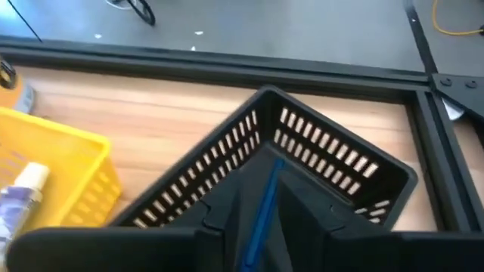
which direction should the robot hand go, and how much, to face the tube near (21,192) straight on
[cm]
left 17.1, down 4.4
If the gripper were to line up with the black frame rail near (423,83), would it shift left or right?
right
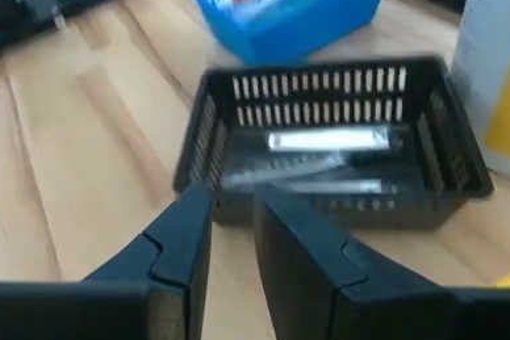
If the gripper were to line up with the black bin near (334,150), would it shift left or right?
right
